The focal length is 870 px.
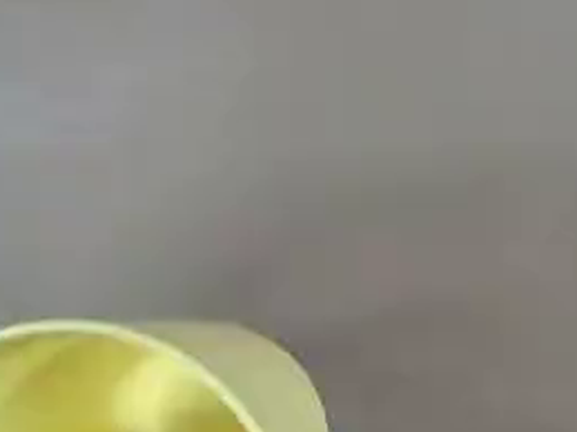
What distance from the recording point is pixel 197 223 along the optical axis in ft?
1.40

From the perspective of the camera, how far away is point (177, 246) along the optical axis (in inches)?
17.07

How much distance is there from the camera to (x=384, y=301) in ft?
1.35

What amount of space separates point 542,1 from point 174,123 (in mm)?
180

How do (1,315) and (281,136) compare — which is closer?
(281,136)

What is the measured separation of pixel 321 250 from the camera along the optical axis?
1.359ft

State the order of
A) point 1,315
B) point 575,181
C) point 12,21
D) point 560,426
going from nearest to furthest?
point 575,181 < point 560,426 < point 12,21 < point 1,315

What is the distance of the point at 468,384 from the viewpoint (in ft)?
1.34

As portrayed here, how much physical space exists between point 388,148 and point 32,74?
0.18 metres

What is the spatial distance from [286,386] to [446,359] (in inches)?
10.05

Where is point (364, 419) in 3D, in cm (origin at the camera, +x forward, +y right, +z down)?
(42.7, 3.8, 10.0)

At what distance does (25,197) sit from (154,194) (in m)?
0.07

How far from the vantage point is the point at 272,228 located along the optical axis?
0.42m

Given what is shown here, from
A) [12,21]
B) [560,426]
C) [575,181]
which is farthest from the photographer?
[12,21]

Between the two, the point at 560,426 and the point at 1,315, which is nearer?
the point at 560,426

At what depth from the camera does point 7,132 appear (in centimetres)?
44.5

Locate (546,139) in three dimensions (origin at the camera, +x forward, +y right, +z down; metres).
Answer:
(0.375, 0.115, -0.034)

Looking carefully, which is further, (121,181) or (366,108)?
(121,181)

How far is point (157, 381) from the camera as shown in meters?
0.21

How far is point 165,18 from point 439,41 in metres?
0.13

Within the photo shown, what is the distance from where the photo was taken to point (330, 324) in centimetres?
42.1

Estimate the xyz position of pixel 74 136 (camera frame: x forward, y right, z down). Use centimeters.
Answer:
(43.6, -10.5, -4.0)

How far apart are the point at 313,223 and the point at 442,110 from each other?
0.269ft
